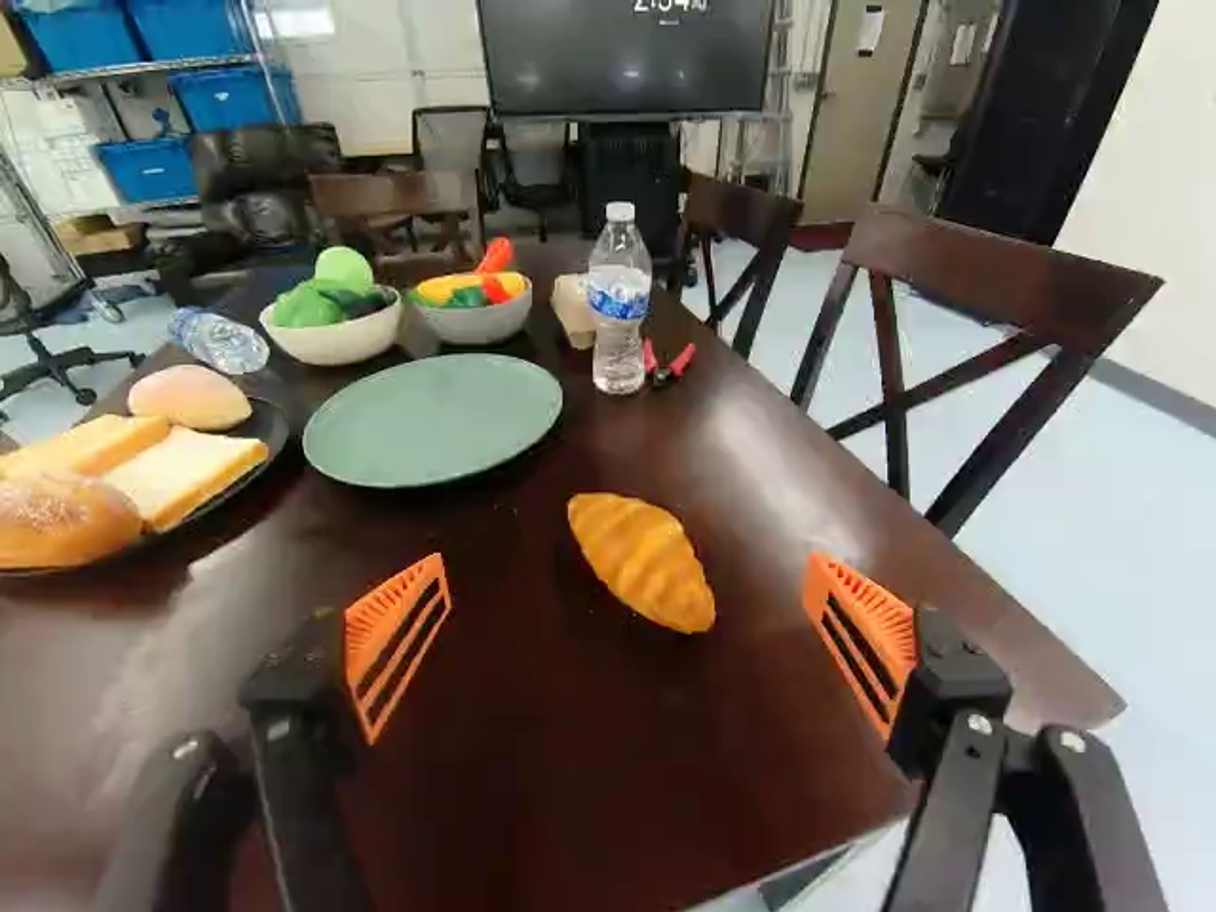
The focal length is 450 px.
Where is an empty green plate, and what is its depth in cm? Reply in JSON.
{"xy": [436, 418], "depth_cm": 48.6}
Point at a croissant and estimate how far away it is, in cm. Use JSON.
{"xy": [643, 565], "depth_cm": 28.6}
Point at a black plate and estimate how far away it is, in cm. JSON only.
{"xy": [278, 434], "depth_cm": 45.9}
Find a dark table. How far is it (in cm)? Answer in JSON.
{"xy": [512, 741], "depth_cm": 24.0}
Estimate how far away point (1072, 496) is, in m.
1.447
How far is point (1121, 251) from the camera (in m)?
1.924
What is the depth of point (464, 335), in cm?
60.6
